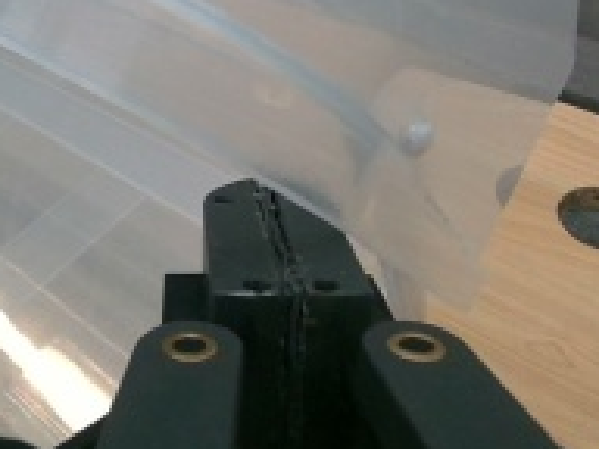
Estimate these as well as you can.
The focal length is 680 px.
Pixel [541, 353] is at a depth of 338mm.
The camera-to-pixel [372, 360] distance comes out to 75mm.
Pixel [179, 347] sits 76mm from the camera.
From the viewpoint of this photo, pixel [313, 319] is 85mm away.
